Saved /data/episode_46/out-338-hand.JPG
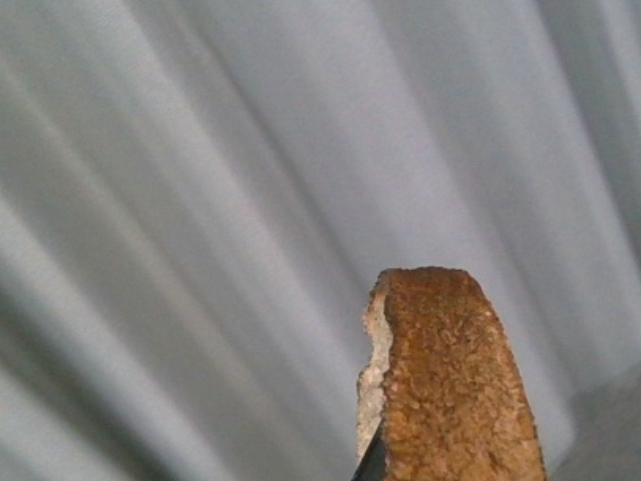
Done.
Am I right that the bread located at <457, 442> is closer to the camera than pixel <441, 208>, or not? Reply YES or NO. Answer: YES
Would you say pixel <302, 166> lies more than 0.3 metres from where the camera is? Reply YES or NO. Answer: YES
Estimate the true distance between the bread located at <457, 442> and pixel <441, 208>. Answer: 0.407 metres
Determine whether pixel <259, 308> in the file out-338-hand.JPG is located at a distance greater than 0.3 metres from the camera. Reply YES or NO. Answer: YES
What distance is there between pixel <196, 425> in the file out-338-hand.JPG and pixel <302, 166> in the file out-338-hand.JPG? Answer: 0.201 metres
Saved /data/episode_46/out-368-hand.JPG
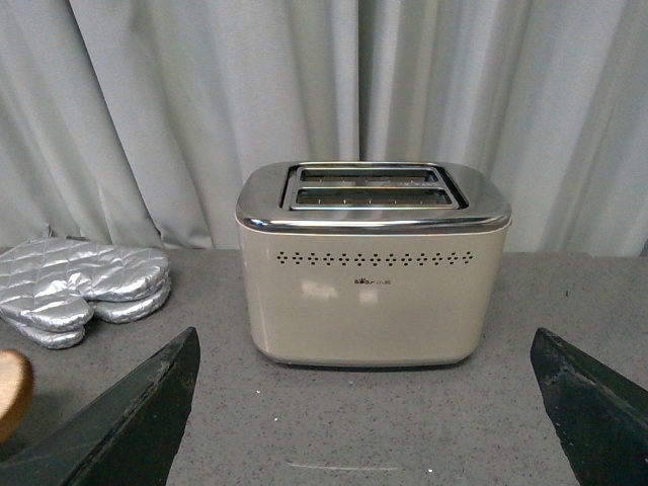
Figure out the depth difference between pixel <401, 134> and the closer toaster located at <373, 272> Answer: 0.223 metres
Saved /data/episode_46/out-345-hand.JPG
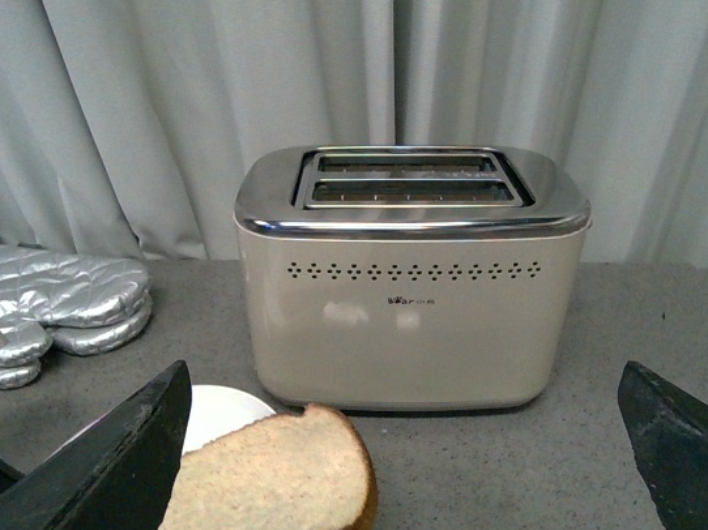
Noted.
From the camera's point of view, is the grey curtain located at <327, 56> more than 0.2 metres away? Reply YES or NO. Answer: YES
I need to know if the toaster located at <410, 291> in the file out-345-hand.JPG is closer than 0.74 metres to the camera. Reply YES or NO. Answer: YES
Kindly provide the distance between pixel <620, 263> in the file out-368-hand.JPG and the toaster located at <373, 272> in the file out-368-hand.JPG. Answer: 0.481 metres
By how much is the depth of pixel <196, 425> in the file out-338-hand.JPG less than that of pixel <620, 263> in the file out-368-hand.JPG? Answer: 0.203 metres
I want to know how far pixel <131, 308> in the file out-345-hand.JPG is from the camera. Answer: 0.514 metres
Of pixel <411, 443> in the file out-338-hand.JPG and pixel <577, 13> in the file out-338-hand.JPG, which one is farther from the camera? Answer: Pixel <577, 13> in the file out-338-hand.JPG
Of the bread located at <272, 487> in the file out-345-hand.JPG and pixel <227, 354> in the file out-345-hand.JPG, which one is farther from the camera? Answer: Pixel <227, 354> in the file out-345-hand.JPG
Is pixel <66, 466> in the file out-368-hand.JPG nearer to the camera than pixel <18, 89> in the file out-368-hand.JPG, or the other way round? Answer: Pixel <66, 466> in the file out-368-hand.JPG
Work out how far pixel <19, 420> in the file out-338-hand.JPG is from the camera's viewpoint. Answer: 0.353 metres
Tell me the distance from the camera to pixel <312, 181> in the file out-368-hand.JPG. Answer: 0.410 metres
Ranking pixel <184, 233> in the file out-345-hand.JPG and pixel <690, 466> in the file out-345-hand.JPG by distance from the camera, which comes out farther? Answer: Pixel <184, 233> in the file out-345-hand.JPG
